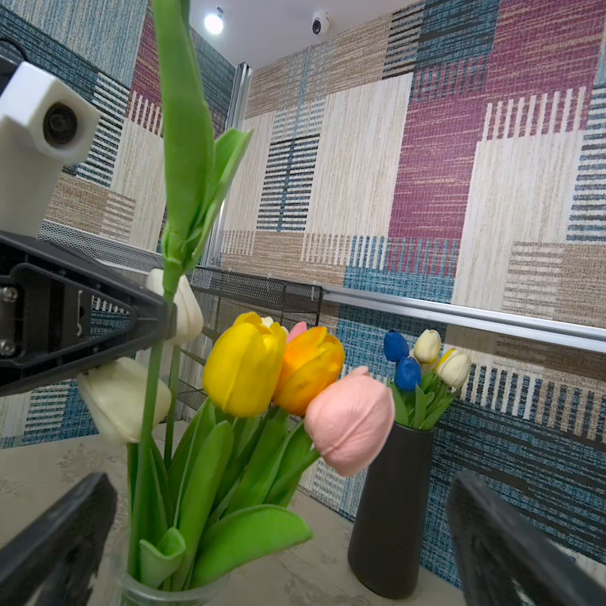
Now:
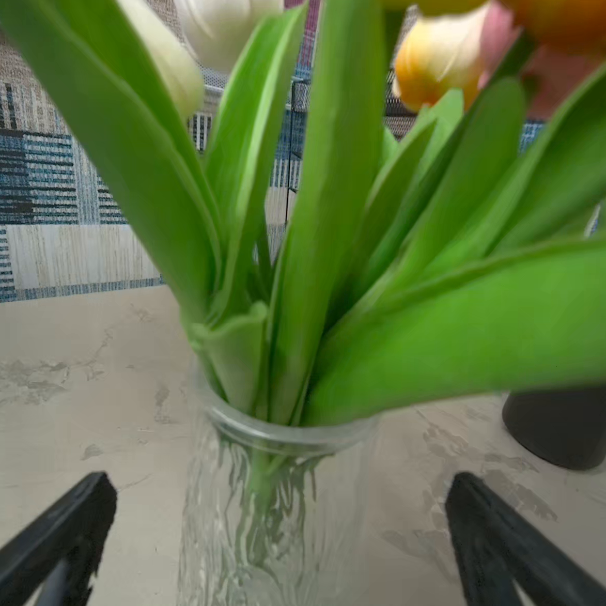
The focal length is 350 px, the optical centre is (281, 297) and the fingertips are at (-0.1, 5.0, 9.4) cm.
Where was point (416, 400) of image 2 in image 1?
[243, 562]
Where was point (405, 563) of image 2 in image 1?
out of view
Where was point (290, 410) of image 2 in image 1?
[184, 581]
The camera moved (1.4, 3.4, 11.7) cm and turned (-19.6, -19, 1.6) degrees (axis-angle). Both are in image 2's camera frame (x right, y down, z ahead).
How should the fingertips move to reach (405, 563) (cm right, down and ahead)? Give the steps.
In image 1: out of view, so can't triangulate
Estimated depth ≈ 26.5 cm
Right of the camera ≈ 9.5 cm
Down from the camera ≈ 18.9 cm
Offset = (right, down, depth) − fingertips = (9.5, 18.9, 26.5) − (-0.1, 5.0, 9.4) = (9.6, 13.9, 17.1) cm
Between the fingers? no
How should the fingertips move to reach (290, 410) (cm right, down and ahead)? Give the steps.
In image 1: (184, 581)
Lens distortion: small, but non-square pixels can throw off triangulation
Estimated depth ≈ 10.0 cm
Right of the camera ≈ 0.3 cm
Down from the camera ≈ 3.0 cm
Offset = (right, down, depth) − fingertips = (0.3, 3.0, 10.0) − (-0.1, 5.0, 9.4) = (0.4, -2.0, 0.6) cm
Between the fingers? maybe
